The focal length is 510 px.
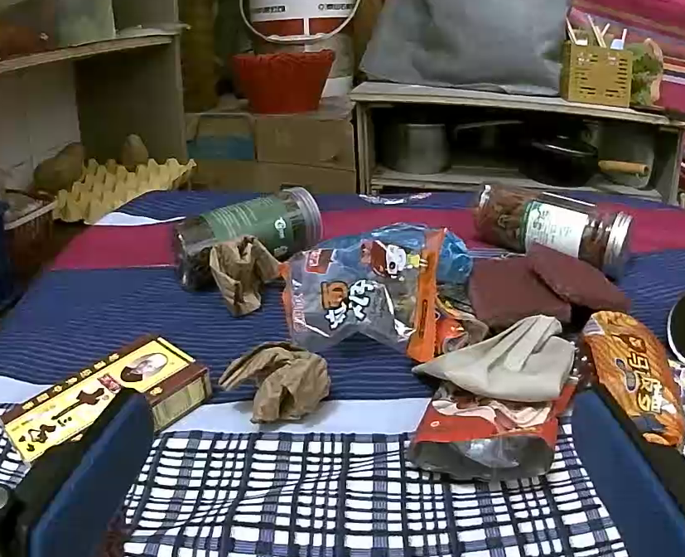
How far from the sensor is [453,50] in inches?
41.54

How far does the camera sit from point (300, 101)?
1029mm

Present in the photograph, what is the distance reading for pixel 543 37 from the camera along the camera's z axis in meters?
0.96

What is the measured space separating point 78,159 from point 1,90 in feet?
0.70

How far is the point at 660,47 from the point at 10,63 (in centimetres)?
155.4

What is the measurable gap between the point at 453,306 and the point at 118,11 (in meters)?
0.92

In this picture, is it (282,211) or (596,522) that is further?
(282,211)

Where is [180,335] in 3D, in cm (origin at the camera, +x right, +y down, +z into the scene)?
(-11.5, 4.1, 35.2)

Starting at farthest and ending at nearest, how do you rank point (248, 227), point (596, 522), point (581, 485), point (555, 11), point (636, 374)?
point (555, 11) > point (248, 227) > point (636, 374) > point (581, 485) > point (596, 522)

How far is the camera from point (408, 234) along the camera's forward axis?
0.36m

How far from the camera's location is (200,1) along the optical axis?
1.01 metres

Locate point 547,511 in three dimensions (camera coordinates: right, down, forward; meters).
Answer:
(0.095, 0.110, 0.208)

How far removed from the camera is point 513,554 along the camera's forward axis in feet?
0.62

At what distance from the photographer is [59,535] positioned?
0.07 metres

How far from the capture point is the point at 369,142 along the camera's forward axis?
109.2cm

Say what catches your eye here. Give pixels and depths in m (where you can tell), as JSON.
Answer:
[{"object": "red foil bag", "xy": [484, 427], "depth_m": 0.222}, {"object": "blue snack bag", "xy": [360, 294], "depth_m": 0.317}, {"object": "cloth-covered round table", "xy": [360, 551], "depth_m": 0.200}, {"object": "low cabinet", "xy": [518, 137], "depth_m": 1.117}, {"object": "yellow box", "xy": [103, 398]}, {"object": "crumpled brown paper", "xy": [282, 381], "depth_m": 0.259}]

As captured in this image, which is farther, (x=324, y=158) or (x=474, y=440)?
(x=324, y=158)

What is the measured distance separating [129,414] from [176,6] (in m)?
0.98
